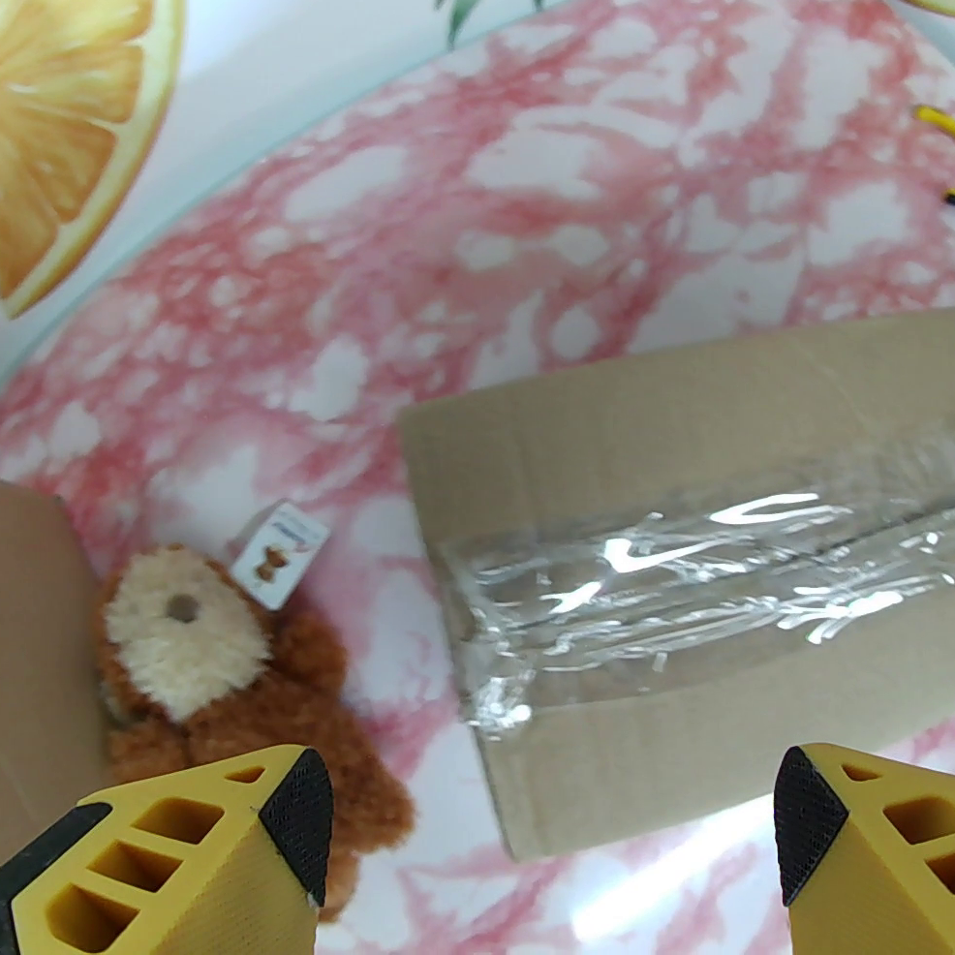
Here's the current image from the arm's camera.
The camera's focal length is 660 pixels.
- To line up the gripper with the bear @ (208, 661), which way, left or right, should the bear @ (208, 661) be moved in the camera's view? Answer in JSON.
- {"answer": "right"}
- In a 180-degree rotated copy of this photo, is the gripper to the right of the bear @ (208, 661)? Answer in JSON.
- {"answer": "no"}
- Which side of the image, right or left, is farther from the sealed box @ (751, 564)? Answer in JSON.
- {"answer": "left"}
